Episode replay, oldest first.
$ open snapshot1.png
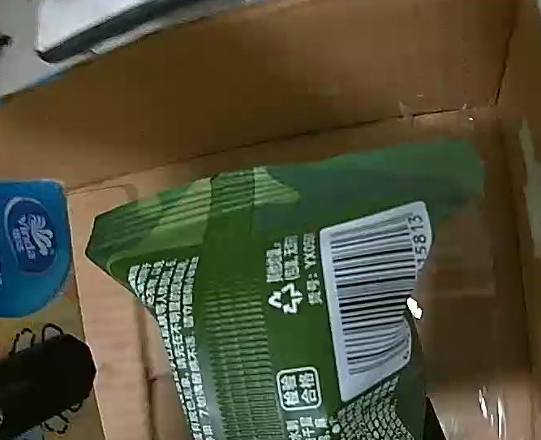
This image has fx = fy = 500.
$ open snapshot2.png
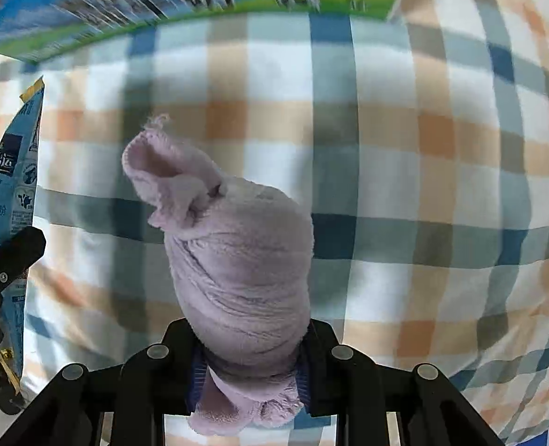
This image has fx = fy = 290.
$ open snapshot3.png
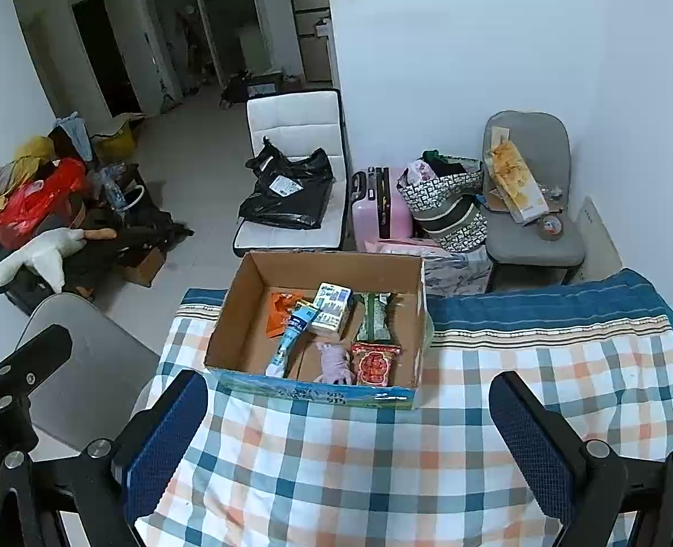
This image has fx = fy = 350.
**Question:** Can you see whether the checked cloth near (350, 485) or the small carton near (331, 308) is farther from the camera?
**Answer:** the small carton

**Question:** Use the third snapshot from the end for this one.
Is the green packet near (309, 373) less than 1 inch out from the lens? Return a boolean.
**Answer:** false

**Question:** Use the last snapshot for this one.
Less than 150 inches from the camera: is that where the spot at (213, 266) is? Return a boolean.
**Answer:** true

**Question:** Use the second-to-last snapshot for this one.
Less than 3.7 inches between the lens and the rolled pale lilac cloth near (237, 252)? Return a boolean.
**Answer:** true

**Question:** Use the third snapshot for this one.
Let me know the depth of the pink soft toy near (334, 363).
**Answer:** 22 inches

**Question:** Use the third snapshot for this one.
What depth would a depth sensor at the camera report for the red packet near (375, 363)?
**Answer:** 22 inches

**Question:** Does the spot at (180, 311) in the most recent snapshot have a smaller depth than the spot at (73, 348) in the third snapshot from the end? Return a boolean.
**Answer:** false

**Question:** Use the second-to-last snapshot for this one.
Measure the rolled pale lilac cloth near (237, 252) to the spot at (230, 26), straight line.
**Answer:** 7 inches

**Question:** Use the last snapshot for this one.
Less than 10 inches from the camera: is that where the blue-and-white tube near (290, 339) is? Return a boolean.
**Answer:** false

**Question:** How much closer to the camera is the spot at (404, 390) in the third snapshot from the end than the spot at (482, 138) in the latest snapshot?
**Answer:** 47 inches

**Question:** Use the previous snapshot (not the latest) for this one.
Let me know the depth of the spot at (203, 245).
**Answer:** 3 inches

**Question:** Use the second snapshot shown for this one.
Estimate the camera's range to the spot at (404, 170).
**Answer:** 6 inches

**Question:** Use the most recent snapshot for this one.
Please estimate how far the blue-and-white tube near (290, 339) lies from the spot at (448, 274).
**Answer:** 35 inches

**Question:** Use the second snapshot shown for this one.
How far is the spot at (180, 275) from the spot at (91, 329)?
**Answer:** 7 inches

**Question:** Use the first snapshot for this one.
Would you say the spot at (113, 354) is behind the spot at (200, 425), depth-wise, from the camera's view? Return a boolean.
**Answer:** true

